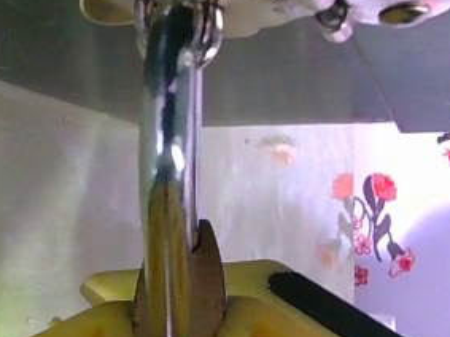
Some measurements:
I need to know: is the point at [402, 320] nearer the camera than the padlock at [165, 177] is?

Nope.

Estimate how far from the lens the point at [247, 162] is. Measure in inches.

11.0 in.

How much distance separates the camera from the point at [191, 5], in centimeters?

6.2 cm.

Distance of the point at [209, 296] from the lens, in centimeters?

8.3 cm.

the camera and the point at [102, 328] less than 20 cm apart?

Yep.

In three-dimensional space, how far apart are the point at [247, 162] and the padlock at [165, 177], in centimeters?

21.7 cm.

